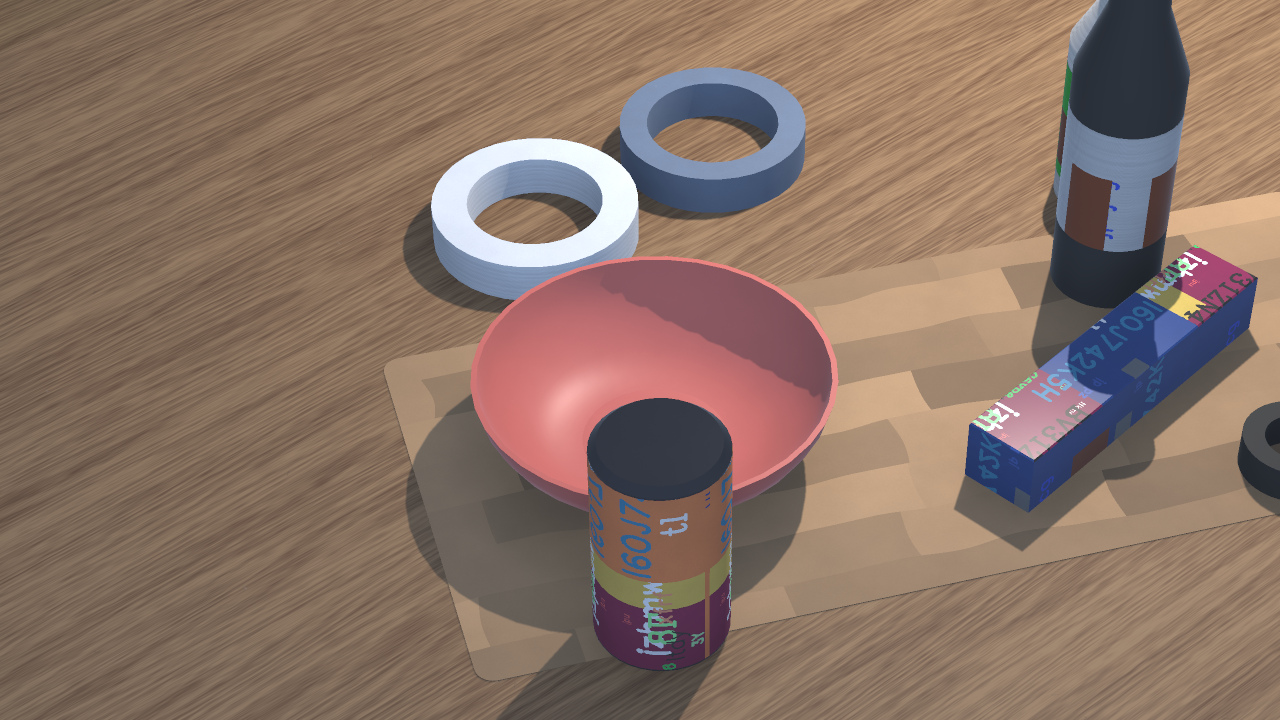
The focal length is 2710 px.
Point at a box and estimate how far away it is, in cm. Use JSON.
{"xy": [1109, 378], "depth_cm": 137.7}
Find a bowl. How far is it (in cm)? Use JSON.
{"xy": [648, 351], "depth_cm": 143.6}
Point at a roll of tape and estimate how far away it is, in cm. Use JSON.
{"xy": [524, 175], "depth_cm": 154.7}
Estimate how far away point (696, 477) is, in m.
1.205
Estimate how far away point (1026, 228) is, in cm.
152.6
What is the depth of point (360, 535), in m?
1.353
